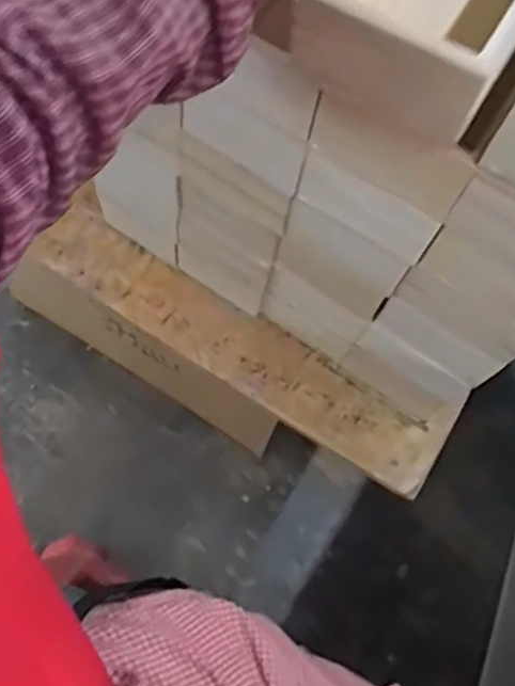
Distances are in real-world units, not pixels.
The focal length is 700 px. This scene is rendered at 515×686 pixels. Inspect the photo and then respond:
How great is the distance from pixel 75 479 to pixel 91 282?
509 millimetres

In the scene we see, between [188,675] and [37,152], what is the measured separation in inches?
12.65

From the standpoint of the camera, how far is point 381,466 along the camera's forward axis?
0.71 meters

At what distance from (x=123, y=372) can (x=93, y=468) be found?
0.16 meters

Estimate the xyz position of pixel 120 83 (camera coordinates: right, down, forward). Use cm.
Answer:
(-5.8, -10.9, 28.5)

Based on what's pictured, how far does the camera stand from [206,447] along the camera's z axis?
1184mm

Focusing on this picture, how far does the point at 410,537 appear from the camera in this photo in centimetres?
113.8

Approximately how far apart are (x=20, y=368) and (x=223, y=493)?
401 mm

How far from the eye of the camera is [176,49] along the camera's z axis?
0.30 meters

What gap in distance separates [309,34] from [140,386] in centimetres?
89.0

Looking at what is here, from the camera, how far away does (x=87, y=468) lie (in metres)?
1.16

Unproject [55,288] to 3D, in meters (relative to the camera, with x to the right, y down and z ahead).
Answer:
(-0.351, -0.096, 1.193)

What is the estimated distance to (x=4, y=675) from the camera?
205mm

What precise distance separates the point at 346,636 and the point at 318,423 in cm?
54.8

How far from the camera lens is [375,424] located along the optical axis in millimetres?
728

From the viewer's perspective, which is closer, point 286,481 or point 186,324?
point 186,324

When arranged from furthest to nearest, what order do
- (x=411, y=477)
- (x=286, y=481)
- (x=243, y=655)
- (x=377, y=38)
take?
(x=286, y=481), (x=411, y=477), (x=243, y=655), (x=377, y=38)

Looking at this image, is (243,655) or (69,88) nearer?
(69,88)

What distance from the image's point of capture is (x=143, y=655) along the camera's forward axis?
16.88 inches

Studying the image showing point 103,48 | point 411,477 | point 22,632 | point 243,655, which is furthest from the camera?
point 411,477

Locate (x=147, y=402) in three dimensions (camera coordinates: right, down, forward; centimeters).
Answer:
(-18.5, 9.7, 117.8)

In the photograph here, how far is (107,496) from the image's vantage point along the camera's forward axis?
116.7 centimetres

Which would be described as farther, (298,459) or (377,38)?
(298,459)
